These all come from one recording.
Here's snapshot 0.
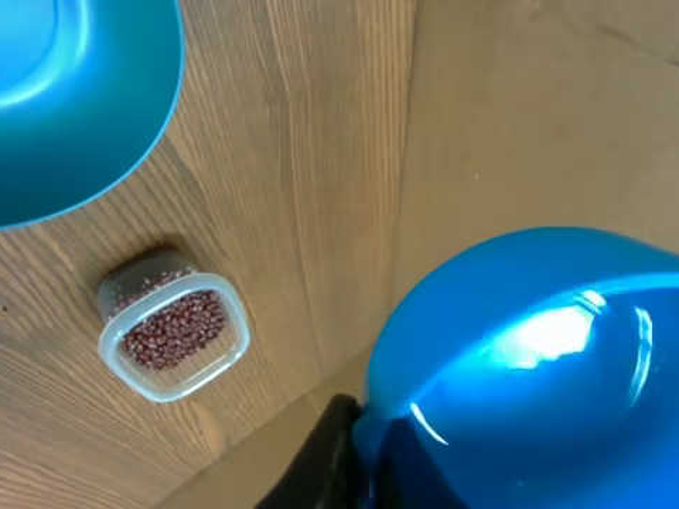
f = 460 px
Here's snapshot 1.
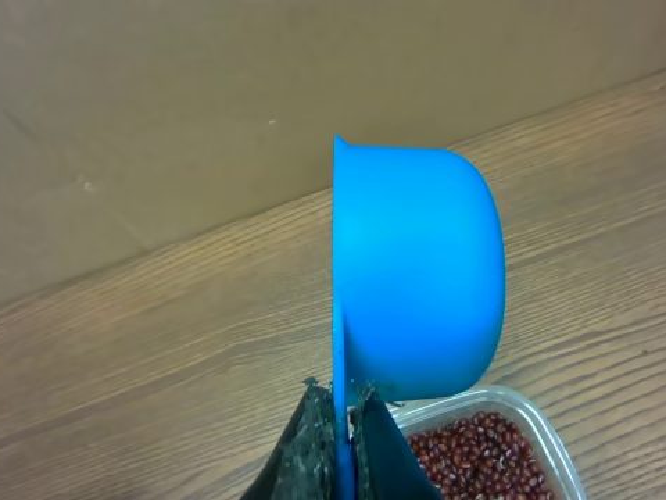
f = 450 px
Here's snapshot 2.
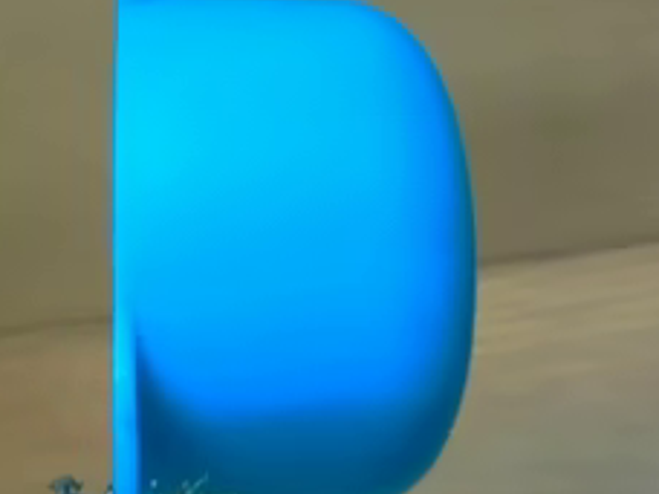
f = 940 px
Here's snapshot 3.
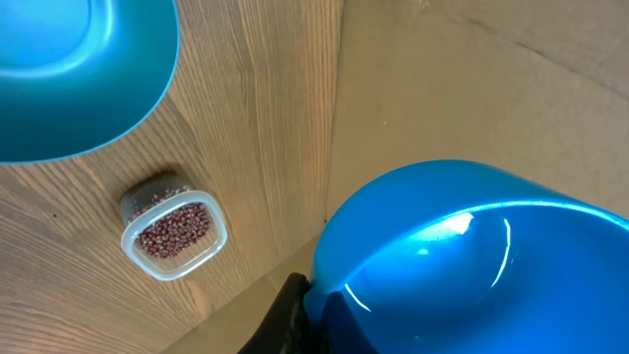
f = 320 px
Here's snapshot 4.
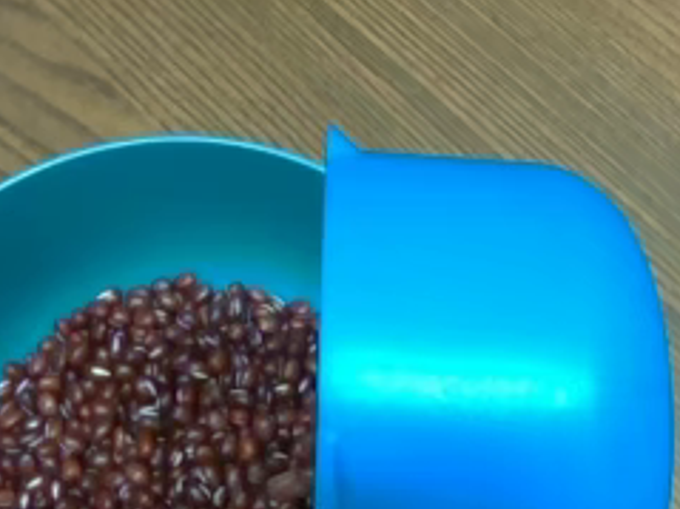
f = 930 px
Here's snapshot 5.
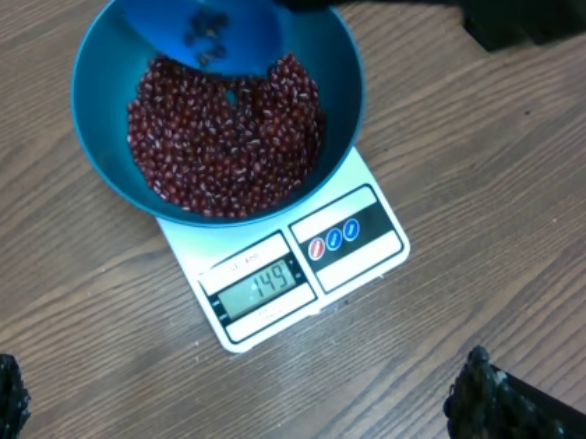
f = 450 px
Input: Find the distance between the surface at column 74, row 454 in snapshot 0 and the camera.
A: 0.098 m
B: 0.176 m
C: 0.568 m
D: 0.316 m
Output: C
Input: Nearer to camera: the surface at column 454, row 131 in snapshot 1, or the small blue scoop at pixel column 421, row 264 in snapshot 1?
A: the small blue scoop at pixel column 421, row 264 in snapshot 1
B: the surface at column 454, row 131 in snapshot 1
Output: A
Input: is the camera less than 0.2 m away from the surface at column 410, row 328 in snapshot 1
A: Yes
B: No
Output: A
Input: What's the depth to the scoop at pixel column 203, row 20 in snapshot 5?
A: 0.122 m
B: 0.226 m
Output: B
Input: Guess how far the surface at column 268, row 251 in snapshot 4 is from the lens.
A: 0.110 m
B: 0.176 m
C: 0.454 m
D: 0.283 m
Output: D
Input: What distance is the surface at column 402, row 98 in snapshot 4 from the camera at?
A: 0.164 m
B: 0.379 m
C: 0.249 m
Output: B
